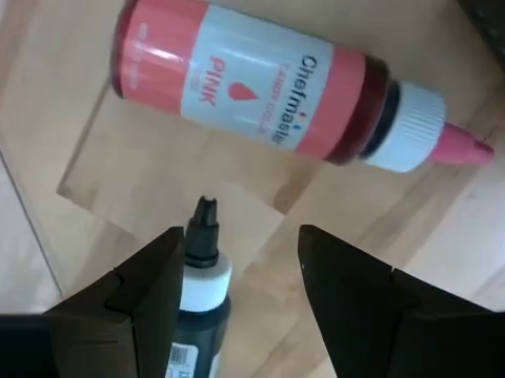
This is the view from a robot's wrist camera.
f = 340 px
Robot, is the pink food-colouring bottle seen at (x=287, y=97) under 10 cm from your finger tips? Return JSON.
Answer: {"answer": true}
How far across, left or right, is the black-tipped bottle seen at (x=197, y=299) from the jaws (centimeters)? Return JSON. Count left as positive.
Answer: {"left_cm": 1.8}
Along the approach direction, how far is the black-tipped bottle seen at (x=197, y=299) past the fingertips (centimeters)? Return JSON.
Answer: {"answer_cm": 0.7}
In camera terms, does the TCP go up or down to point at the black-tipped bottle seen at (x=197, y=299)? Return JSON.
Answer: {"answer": "down"}
